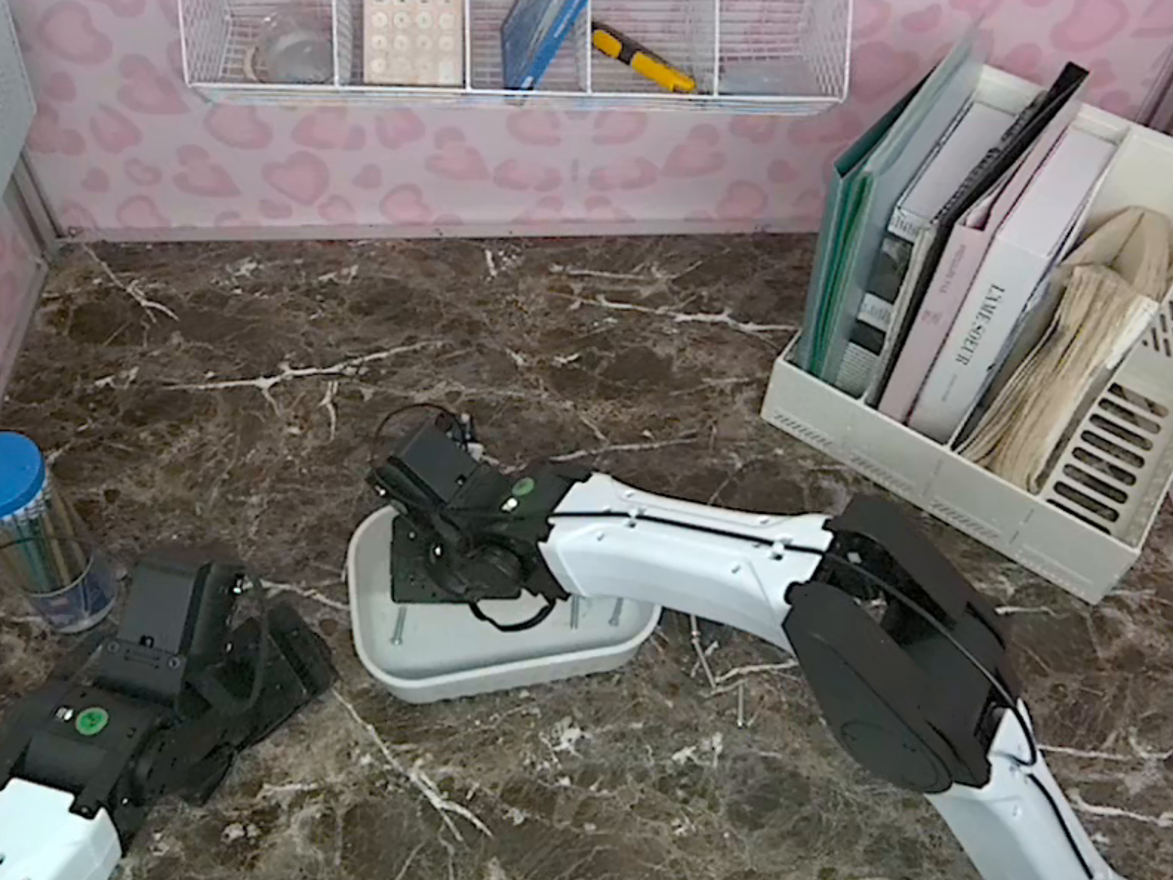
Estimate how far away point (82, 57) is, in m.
1.107
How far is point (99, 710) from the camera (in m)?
0.561
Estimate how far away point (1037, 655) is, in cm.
92.1
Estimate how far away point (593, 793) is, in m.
0.850
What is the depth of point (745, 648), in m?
0.924
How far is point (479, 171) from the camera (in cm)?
122.0
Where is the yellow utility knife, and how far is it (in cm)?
(649, 64), 99.6 cm
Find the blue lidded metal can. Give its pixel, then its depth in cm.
(3, 491), 78.4 cm
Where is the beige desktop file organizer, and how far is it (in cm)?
(1031, 314), 88.9 cm
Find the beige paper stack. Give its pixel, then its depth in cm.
(1110, 288), 87.7 cm
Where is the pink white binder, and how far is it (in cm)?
(994, 262), 87.1 cm
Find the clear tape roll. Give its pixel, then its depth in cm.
(280, 54), 95.7 cm
